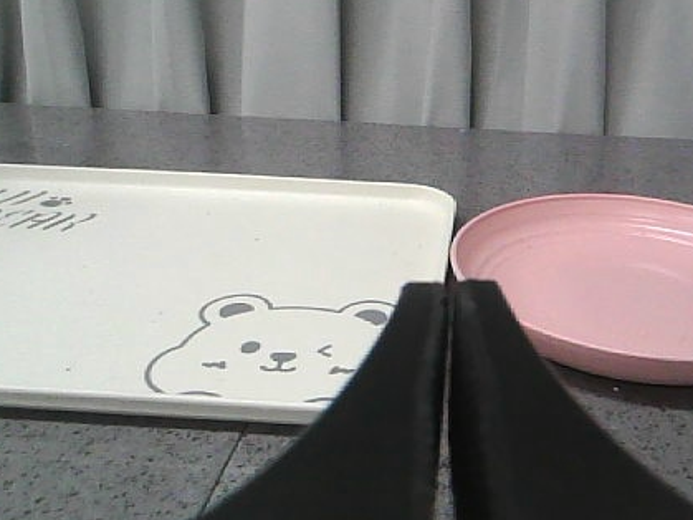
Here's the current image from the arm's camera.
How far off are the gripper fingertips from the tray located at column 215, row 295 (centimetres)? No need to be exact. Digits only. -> 35
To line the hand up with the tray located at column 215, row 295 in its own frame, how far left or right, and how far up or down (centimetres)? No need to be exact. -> left by 12, then down by 17
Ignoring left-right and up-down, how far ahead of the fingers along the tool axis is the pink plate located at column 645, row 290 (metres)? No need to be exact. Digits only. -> 0.29
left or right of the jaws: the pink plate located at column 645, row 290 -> right
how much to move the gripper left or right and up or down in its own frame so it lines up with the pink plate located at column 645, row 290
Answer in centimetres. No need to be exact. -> right by 11, then down by 17
